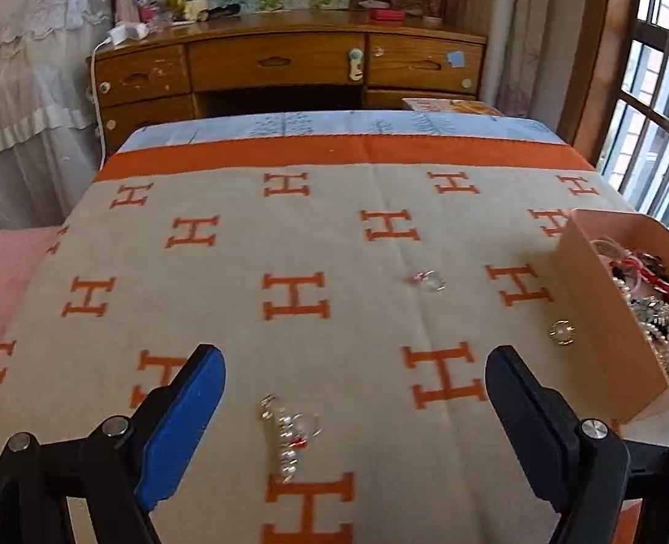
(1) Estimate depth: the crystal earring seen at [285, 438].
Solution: 19 cm
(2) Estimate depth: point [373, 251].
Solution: 30 cm
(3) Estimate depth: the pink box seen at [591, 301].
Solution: 23 cm
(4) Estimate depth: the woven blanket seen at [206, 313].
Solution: 25 cm
